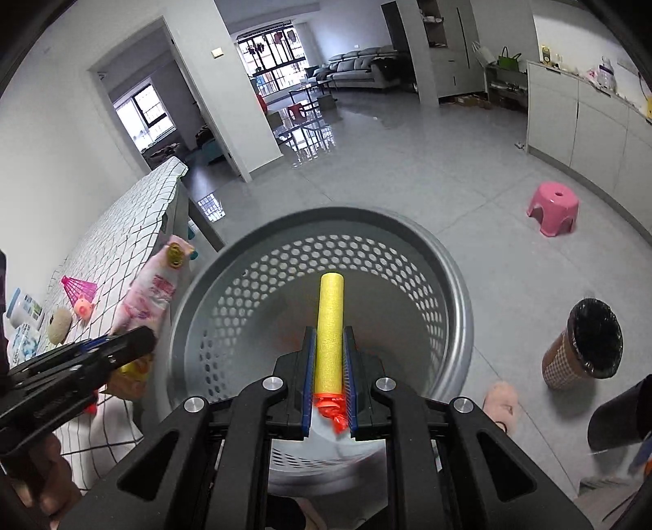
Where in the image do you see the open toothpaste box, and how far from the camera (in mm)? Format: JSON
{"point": null, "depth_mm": null}
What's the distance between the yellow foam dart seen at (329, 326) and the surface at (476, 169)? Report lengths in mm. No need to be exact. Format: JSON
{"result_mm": 1822}
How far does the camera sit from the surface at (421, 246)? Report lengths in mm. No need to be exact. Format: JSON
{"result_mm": 195}
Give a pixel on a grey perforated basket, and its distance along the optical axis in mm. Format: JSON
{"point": [407, 261], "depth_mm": 228}
